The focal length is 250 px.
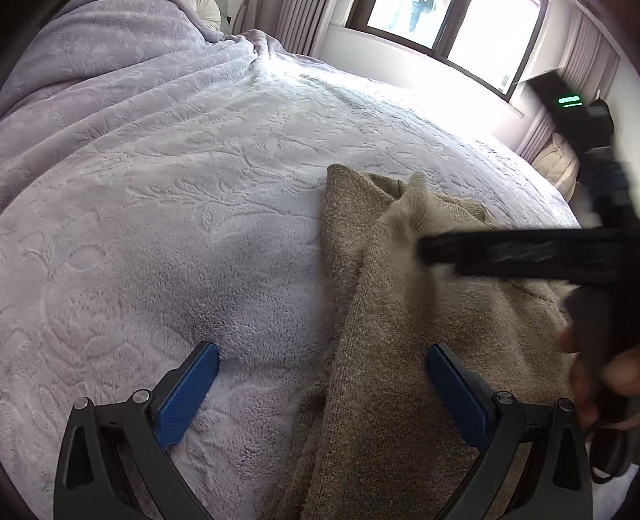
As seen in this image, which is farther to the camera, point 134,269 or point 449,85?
point 449,85

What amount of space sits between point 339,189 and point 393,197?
0.049m

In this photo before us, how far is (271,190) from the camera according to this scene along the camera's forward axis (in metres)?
0.160

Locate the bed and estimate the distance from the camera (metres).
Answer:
(179, 238), 0.110 metres

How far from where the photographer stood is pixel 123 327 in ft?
0.237

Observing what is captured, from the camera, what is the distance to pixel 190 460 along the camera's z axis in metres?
0.052

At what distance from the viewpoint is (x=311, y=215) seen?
0.150 meters

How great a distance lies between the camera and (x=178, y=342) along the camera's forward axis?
78 mm

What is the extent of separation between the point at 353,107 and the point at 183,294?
0.452m

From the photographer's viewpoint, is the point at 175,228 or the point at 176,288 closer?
the point at 176,288

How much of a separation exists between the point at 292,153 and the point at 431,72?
1.642m

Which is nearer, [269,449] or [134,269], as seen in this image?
[269,449]

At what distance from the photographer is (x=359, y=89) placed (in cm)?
63.2

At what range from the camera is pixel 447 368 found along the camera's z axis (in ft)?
0.265

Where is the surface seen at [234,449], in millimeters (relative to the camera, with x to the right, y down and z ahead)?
(-28, 60, 59)

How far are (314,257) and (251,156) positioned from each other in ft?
0.387

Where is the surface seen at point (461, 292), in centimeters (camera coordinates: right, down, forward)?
(7.5, 1.7, 11.6)

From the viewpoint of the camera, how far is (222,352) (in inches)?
3.26
